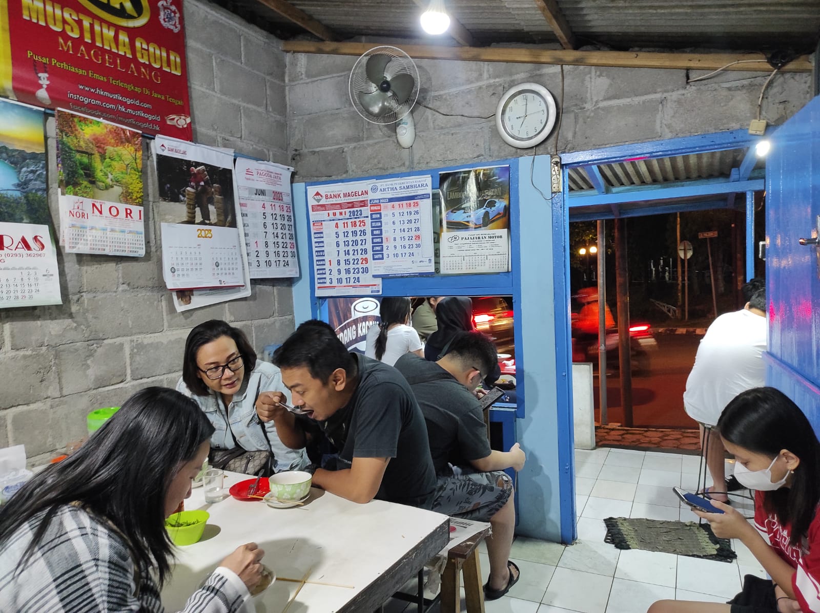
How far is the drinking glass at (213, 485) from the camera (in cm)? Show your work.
Edge pixels: (212, 468), (213, 503)
Actual span ≈ 12.3 cm
Apparent span = sqrt((213 - 212)^2 + (503 - 468)^2) = 35 px
Focal length ≈ 550 px
Depth = focal length * actual span / apparent span = 550 * 12.3 / 35 = 193.3 cm
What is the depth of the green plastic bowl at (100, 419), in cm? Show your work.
Edge pixels: (88, 434), (117, 406)
Actual span ≈ 17.0 cm
Apparent span = sqrt((117 - 88)^2 + (434 - 406)^2) = 40 px
Depth = focal length * actual span / apparent span = 550 * 17.0 / 40 = 233.8 cm
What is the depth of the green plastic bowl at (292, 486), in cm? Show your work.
Edge pixels: (269, 485), (311, 485)
Actual span ≈ 13.7 cm
Apparent span = 311 - 269 = 42 px
Depth = focal length * actual span / apparent span = 550 * 13.7 / 42 = 179.4 cm
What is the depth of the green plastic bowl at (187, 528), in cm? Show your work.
Edge pixels: (165, 523), (206, 523)
Actual span ≈ 11.8 cm
Apparent span = 206 - 165 = 41 px
Depth = focal length * actual span / apparent span = 550 * 11.8 / 41 = 158.3 cm
